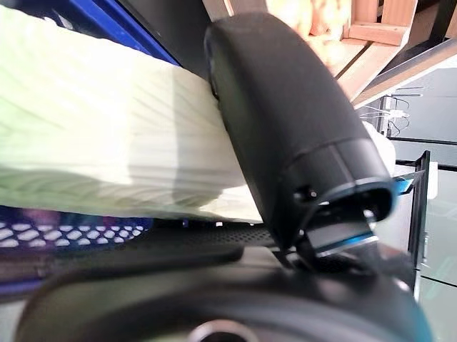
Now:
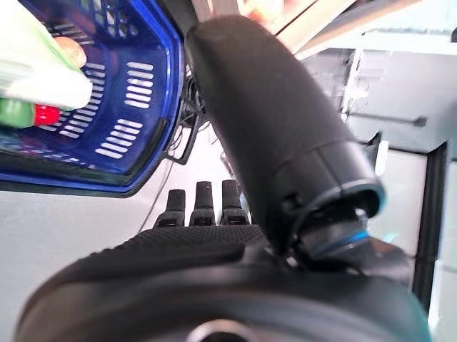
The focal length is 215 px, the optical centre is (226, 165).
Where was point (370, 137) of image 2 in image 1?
[417, 157]
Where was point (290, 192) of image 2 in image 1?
on the gripper
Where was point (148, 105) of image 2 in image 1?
hidden
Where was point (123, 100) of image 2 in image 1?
hidden
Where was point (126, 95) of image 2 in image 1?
hidden
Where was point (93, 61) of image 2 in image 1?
hidden
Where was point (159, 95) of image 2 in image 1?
hidden
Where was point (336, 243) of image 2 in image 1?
on the gripper
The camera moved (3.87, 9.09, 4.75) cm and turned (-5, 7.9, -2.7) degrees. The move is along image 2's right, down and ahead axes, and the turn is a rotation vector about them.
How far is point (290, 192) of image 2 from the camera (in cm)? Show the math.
Same point in image 1: it moves with the camera, so can't triangulate
Estimated depth ≈ 5.2 cm
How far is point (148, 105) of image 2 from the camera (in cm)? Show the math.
Same point in image 1: hidden, so can't triangulate
Estimated depth ≈ 44.1 cm
